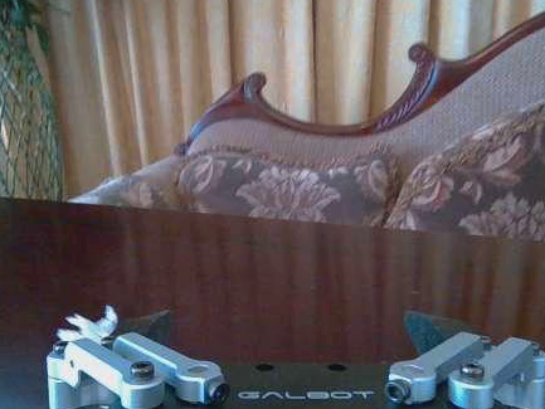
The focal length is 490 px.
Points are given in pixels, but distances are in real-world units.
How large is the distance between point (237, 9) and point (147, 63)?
539 millimetres

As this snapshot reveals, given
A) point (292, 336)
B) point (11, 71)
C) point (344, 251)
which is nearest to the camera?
point (292, 336)

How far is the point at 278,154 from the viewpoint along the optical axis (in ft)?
5.403

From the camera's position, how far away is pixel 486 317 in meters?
0.353

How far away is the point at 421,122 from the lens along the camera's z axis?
1587mm

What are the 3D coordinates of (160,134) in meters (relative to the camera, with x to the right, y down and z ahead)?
(-0.580, -0.366, 2.546)

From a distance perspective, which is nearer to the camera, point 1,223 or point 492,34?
point 1,223

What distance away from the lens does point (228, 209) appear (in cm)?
153.7

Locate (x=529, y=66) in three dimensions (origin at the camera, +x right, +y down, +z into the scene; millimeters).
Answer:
(740, -400, 1424)

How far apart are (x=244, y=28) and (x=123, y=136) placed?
87.8 centimetres

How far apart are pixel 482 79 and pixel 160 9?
1.548 metres

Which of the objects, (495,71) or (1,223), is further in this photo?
(495,71)

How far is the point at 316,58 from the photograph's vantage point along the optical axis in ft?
7.115

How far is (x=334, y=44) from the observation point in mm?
2160

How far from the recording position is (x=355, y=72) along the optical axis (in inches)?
83.98

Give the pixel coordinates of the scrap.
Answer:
(95, 325)

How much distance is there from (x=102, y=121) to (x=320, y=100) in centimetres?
120.0

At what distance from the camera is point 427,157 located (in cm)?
141.9
